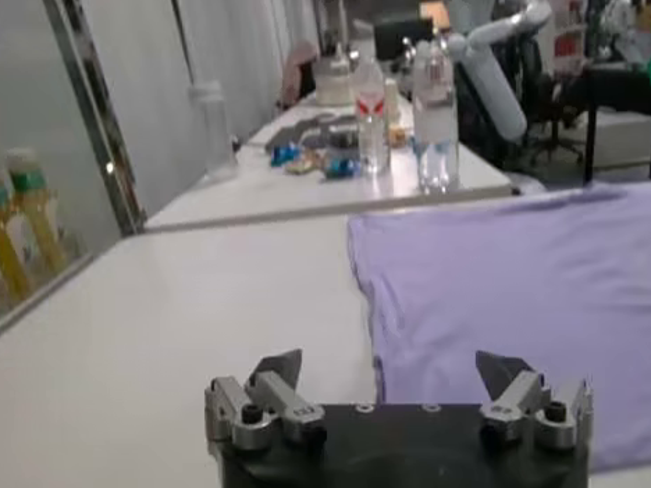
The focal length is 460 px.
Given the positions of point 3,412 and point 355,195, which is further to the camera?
point 355,195

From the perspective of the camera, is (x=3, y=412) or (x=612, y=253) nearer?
(x=3, y=412)

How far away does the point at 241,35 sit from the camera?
4065 mm

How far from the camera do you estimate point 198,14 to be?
312.9 cm

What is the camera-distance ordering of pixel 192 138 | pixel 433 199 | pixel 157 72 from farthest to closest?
1. pixel 192 138
2. pixel 157 72
3. pixel 433 199

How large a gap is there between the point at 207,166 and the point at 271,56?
468.2cm

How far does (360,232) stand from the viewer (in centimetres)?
57.6

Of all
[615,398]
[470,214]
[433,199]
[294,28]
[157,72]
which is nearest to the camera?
[615,398]

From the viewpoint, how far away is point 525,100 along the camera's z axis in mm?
3563

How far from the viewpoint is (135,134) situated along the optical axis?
2222 millimetres

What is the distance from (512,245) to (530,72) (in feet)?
11.902

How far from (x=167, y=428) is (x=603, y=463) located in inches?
10.31

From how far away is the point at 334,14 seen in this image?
6688mm

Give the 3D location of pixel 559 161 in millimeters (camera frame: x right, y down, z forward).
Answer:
(1869, -654, 3520)

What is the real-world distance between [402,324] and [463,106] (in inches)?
93.77

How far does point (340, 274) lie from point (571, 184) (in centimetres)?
308.2

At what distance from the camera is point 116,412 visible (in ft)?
1.095

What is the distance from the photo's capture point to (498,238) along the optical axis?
50.4cm

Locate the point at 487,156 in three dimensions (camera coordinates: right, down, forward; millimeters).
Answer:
(855, -460, 2361)

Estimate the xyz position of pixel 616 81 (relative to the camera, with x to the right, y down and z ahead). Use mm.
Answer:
(1643, -917, 2463)

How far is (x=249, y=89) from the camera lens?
13.777 feet

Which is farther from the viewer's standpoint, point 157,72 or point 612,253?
point 157,72

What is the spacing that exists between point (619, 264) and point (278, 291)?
0.329m
